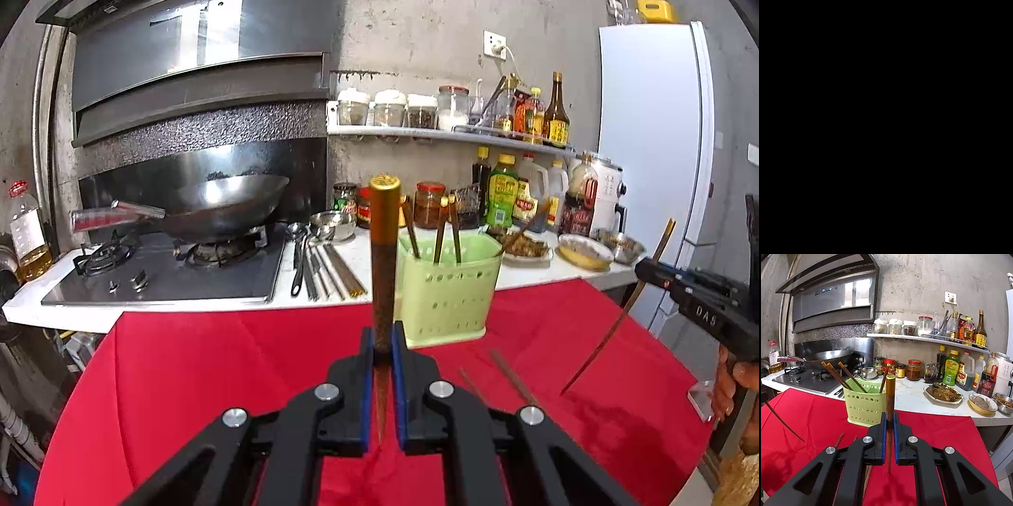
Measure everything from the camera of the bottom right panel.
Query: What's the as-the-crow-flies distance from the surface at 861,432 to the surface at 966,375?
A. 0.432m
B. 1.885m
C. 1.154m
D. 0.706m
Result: D.
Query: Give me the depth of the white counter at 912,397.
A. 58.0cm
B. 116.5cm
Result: A.
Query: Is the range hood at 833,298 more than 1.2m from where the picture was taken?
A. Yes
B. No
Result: B.
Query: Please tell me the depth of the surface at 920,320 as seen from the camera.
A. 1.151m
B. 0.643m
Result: B.
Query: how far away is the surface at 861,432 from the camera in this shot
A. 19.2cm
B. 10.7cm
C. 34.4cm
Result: C.
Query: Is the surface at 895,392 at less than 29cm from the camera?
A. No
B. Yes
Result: A.
